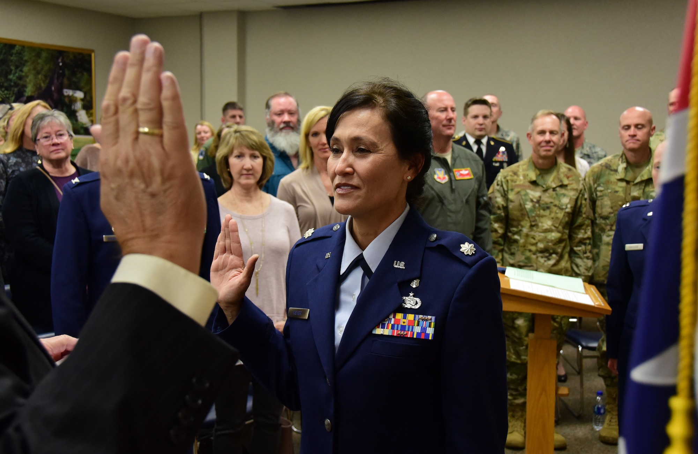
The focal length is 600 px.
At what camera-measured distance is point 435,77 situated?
30.5ft

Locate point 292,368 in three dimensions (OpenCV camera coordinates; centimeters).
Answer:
(-15, 38, 161)

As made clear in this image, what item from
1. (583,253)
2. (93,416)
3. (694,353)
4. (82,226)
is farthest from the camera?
(583,253)

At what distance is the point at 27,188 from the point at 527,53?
728 cm

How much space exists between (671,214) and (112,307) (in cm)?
59

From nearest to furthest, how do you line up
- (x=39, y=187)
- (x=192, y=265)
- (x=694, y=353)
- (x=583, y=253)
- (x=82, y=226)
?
(x=694, y=353), (x=192, y=265), (x=82, y=226), (x=39, y=187), (x=583, y=253)

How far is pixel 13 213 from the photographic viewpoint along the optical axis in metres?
3.31

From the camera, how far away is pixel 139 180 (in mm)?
724

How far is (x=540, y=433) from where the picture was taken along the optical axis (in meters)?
2.78

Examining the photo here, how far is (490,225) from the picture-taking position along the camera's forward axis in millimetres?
4223

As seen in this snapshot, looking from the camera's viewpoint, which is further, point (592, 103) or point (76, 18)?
point (76, 18)

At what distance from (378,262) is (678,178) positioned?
112 cm

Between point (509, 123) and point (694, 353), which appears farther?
point (509, 123)

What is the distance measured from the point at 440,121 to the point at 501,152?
6.54 feet

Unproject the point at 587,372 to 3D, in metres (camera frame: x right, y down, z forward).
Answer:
(2.06, 1.25, 5.13)

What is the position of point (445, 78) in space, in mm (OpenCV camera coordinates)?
(1492, -2310, 9250)

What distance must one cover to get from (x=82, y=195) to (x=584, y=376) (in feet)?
13.7

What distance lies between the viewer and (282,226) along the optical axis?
3.22 metres

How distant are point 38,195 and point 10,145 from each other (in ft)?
3.67

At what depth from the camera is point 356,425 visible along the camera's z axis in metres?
1.43

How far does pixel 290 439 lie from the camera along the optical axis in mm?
2955

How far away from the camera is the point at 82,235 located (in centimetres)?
241

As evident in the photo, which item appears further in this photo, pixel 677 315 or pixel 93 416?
pixel 93 416
